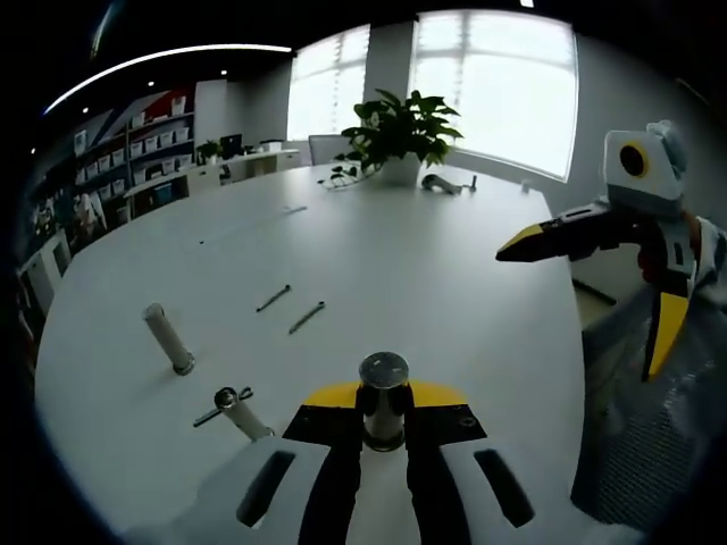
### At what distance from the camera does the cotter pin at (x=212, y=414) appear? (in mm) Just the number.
82

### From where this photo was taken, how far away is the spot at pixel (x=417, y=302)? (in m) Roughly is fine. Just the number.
0.26

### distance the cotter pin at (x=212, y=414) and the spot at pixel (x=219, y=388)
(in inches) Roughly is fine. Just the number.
3

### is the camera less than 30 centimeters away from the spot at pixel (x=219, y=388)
Yes.

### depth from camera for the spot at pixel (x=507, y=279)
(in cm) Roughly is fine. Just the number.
32

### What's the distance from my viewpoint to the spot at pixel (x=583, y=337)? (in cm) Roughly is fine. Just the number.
23

